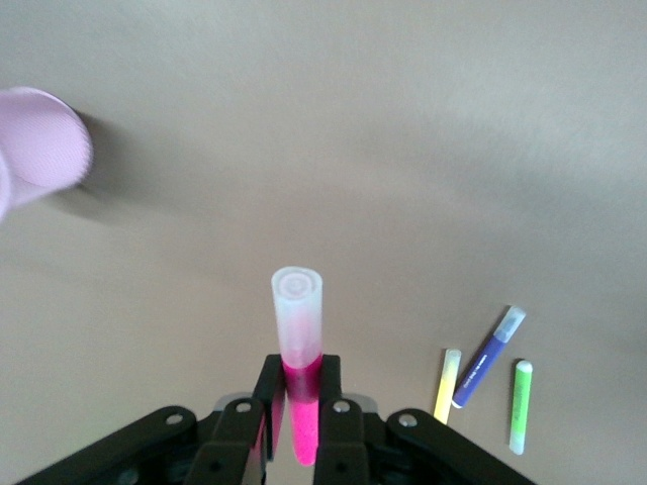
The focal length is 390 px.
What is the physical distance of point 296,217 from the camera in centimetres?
35.7

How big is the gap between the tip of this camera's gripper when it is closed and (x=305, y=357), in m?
0.035

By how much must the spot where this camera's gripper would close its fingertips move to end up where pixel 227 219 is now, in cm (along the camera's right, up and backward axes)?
(-7.9, 8.7, -19.3)

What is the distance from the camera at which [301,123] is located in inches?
12.74

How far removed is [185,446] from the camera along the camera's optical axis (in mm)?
107

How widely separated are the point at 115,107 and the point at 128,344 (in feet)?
0.792

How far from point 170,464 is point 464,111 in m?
0.313

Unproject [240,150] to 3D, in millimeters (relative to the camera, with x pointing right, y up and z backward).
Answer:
(-73, 82, -333)

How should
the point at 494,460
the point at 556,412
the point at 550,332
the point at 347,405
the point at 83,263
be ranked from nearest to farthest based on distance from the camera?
the point at 494,460 < the point at 347,405 < the point at 83,263 < the point at 550,332 < the point at 556,412

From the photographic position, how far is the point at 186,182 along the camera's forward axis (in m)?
0.344

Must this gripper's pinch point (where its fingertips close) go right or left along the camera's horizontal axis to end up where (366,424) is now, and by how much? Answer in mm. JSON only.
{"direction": "right", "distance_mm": 22}

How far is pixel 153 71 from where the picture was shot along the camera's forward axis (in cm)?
30.8

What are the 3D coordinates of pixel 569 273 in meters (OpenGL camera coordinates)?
(0.236, -0.026, -0.377)

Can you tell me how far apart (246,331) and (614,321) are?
14.93 inches

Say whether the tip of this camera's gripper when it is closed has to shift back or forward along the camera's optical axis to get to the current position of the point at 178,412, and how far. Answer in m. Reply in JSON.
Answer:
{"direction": "back", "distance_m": 0.052}

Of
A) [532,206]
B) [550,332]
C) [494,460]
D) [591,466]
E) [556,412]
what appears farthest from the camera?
[591,466]

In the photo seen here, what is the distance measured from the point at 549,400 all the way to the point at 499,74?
35.9cm

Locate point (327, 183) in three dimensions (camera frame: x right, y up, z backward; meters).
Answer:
(0.001, 0.056, -0.344)

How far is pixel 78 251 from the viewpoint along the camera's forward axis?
372mm

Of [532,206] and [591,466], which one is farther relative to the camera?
[591,466]

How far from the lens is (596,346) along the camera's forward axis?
1.348 ft

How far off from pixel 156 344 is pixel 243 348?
0.304 ft

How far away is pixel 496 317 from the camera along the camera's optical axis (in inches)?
15.65

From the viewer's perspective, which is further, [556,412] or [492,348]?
[556,412]

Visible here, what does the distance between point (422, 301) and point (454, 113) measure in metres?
0.179

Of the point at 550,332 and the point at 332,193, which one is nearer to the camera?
the point at 332,193

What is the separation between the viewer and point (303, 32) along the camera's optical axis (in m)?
0.296
